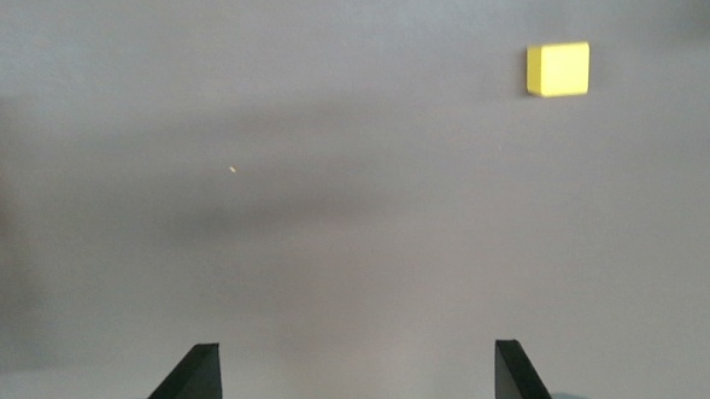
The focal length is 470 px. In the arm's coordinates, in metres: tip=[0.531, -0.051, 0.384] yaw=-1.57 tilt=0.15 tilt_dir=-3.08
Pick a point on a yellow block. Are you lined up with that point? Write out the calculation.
Yellow block: at (558, 66)
Going straight down, the gripper lands at: (372, 142)
Offset right in the picture: about 0.193 m
Offset up in the picture: about 0.085 m
Picture right, in the arm's axes = (cos(yaw), sin(yaw)) = (cos(-1.57), sin(-1.57)) = (0.001, -1.000)
Picture up, in the arm's axes = (-sin(yaw), cos(yaw)) = (1.000, 0.001)
Move = offset right * picture right + offset up * picture up = 0.193 * (0.001, -1.000) + 0.085 * (1.000, 0.001) = (0.085, -0.193) m
Goal = tip + move = (0.531, -0.051) + (0.085, -0.193) = (0.616, -0.244) m
Length of the move = sqrt(0.085^2 + (-0.193)^2) = 0.211 m
Lined up (within 0.02 m)? 0.211 >= 0.02, so no
